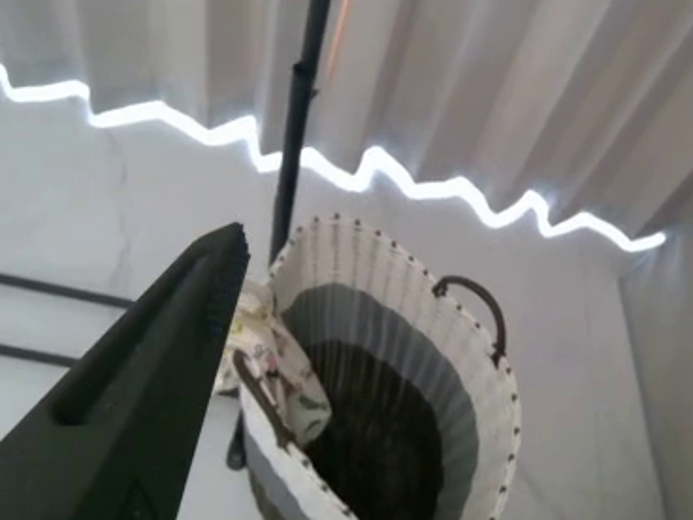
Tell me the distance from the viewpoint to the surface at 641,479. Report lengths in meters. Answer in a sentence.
The picture puts the surface at 641,479 at a depth of 1.30 metres.

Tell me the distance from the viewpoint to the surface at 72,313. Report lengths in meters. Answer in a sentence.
The picture puts the surface at 72,313 at a depth of 1.26 metres.

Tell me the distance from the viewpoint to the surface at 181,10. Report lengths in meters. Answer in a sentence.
The picture puts the surface at 181,10 at a depth of 1.23 metres.

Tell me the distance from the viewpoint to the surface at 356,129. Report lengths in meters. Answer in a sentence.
The picture puts the surface at 356,129 at a depth of 1.37 metres.

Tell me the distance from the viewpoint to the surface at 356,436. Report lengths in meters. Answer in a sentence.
The picture puts the surface at 356,436 at a depth of 1.21 metres.

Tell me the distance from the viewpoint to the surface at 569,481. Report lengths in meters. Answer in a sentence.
The picture puts the surface at 569,481 at a depth of 1.26 metres.

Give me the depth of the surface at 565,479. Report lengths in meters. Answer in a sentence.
The camera sees the surface at 565,479 at a depth of 1.26 metres.

